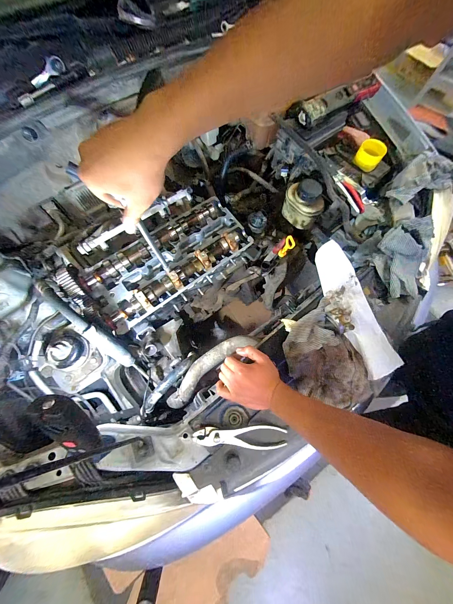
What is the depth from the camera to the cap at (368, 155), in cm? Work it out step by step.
Edges: (380, 140), (359, 169)
Actual span across the line of sight ≈ 10.5 cm
Span in pixels = sqrt((380 - 359)^2 + (169 - 140)^2) = 36 px
Focal length ≈ 220 px
Distance from the camera = focal length * actual span / span in pixels = 220 * 10.5 / 36 = 64.2 cm
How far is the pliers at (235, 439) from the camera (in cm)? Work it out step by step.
Edges: (193, 433), (286, 433)
Actual span across the line of sight ≈ 18.9 cm
Span in pixels = 286 - 193 = 93 px
Distance from the camera = focal length * actual span / span in pixels = 220 * 18.9 / 93 = 44.7 cm
